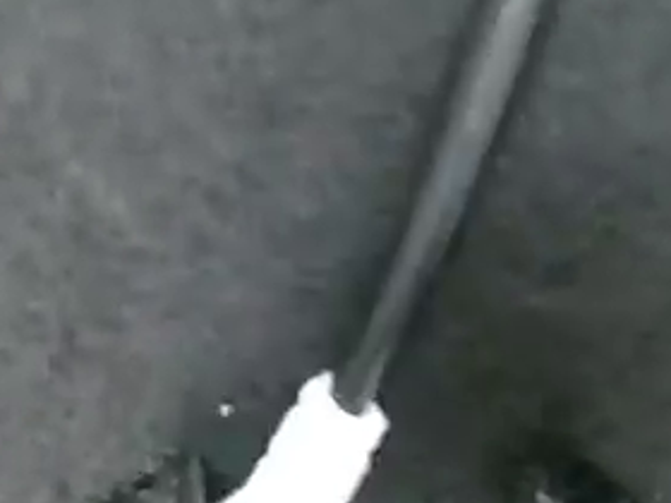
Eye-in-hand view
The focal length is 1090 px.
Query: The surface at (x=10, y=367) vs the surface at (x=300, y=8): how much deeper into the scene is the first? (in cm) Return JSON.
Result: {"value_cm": 2.2}
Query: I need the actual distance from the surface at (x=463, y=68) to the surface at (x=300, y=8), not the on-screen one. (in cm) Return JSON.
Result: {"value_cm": 1.4}
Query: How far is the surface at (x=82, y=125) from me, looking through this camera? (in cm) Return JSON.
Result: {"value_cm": 9.4}
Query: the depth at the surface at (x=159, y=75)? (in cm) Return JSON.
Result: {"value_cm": 9.1}
